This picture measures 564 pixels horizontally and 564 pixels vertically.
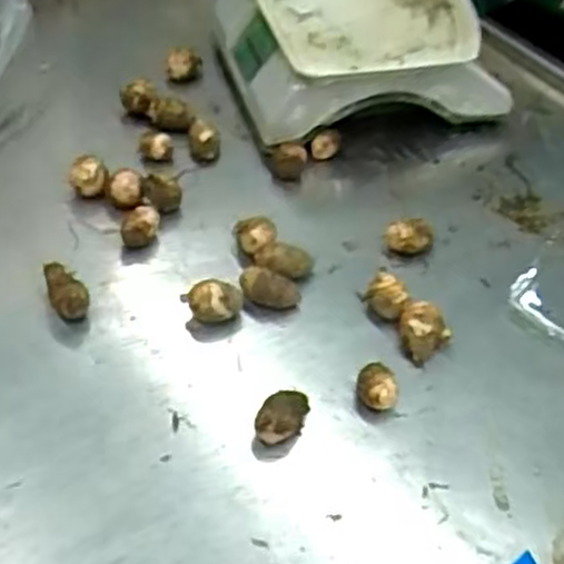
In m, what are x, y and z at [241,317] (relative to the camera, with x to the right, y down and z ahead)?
(-0.035, 0.032, 0.757)

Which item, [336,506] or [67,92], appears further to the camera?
[67,92]

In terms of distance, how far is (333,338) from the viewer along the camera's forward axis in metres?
0.76

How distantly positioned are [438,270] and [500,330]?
0.08 metres

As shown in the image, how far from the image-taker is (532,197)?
88.4cm

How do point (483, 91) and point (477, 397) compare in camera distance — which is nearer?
point (477, 397)

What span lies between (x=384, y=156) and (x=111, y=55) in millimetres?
404

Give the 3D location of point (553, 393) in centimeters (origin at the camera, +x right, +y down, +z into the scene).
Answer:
(23.7, 9.7, 73.6)

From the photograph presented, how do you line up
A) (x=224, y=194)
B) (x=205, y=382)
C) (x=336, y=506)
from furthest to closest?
(x=224, y=194)
(x=205, y=382)
(x=336, y=506)

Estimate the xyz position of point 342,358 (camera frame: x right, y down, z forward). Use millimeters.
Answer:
(53, 68, 746)

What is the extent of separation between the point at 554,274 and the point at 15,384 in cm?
50.0

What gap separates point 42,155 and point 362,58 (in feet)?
1.33

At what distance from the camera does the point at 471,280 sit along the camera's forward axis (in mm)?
806

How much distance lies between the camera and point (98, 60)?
1110 mm

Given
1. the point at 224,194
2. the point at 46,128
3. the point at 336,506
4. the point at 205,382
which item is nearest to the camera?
the point at 336,506

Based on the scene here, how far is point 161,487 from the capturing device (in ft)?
2.14

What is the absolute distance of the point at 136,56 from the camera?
1114mm

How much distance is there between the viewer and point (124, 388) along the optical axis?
706 millimetres

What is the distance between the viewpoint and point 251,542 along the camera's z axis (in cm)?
62.8

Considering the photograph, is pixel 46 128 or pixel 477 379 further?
pixel 46 128

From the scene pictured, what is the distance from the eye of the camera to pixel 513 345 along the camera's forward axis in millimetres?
769

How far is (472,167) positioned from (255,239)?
0.28 meters

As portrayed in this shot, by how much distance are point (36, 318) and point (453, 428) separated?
1.211 feet
